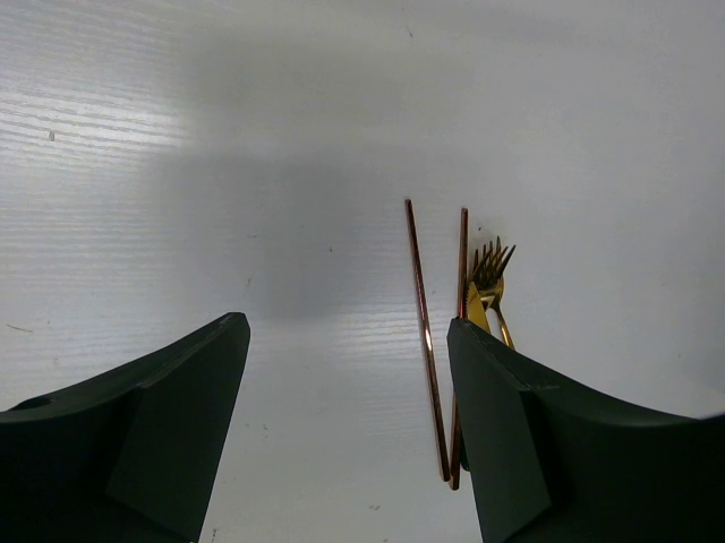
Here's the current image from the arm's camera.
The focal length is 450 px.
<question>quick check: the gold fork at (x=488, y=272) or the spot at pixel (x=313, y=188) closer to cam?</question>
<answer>In this photo, of the gold fork at (x=488, y=272) and the spot at pixel (x=313, y=188), the one closer to the camera is the spot at pixel (x=313, y=188).</answer>
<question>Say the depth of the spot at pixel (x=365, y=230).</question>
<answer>The camera is separated from the spot at pixel (x=365, y=230) by 266 millimeters.</answer>
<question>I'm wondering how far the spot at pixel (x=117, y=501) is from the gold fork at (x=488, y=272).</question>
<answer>Taking depth into account, the gold fork at (x=488, y=272) and the spot at pixel (x=117, y=501) are 261 millimeters apart.</answer>
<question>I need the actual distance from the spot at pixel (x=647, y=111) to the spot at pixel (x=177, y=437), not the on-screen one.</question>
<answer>The Euclidean distance from the spot at pixel (x=647, y=111) to the spot at pixel (x=177, y=437) measures 348 millimeters.</answer>
